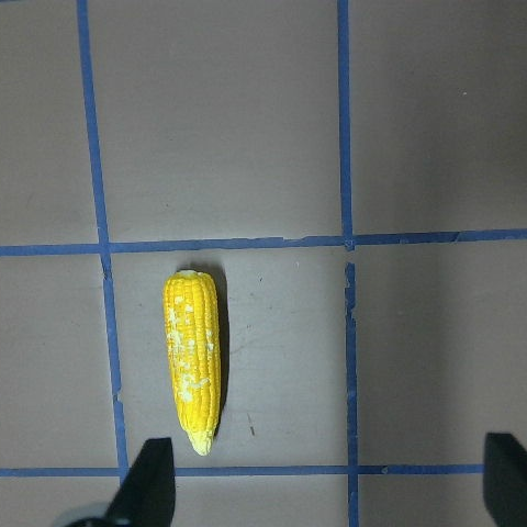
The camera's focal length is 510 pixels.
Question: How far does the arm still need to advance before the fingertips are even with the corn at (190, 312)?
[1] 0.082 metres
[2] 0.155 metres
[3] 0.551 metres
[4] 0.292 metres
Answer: [4] 0.292 metres

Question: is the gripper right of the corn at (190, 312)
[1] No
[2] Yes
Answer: [2] Yes

